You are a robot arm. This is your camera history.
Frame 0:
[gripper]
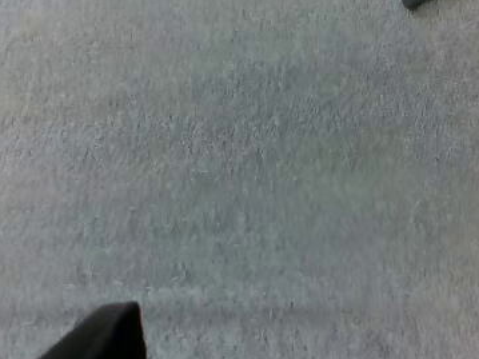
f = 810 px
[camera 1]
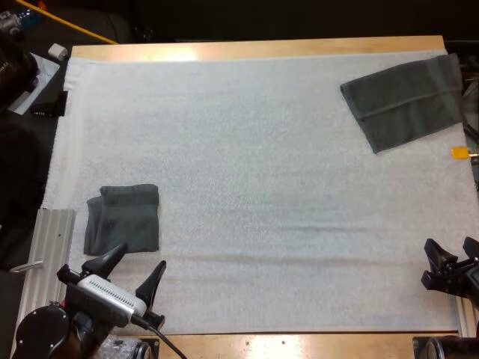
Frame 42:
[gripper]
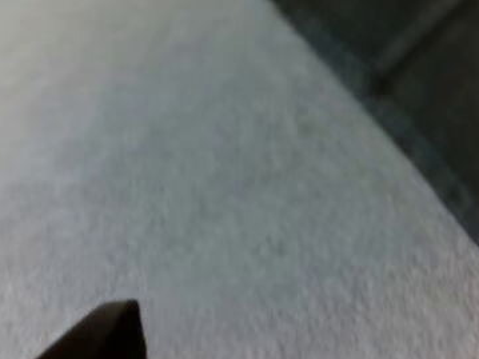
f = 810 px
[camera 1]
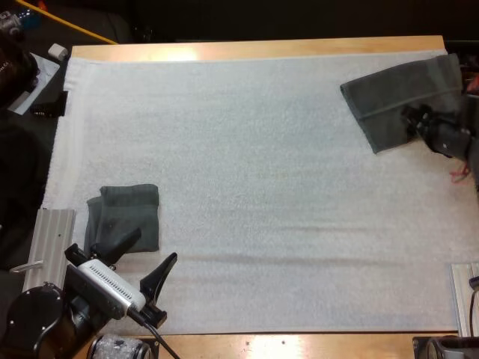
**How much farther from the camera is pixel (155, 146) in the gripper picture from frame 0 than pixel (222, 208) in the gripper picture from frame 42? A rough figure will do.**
7 cm

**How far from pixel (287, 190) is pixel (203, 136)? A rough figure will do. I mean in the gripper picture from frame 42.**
around 6 cm

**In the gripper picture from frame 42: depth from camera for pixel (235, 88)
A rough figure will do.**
around 39 cm

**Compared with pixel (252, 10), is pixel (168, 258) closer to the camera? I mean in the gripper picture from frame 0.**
yep

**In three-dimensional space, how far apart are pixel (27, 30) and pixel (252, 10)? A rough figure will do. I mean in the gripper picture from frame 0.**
around 16 cm

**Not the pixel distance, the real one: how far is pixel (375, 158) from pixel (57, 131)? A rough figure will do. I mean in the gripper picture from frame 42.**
around 20 cm

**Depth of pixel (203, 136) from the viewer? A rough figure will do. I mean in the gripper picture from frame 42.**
around 40 cm

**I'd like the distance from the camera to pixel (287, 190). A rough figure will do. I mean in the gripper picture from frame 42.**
around 36 cm

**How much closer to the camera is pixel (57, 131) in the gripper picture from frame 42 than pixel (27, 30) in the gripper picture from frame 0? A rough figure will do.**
9 cm

